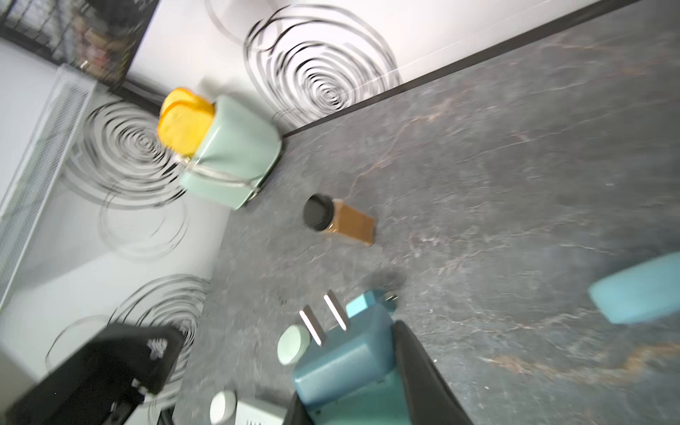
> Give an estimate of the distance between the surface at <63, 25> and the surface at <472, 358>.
It's about 84 centimetres.
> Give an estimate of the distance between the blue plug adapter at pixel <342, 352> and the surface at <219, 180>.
It's about 59 centimetres.
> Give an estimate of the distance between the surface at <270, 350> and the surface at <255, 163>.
It's about 39 centimetres.
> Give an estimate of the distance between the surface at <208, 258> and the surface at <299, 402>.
It's about 78 centimetres.
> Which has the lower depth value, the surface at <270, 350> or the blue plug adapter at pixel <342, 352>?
the blue plug adapter at pixel <342, 352>
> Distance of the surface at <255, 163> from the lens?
It's roughly 59 centimetres from the lens.
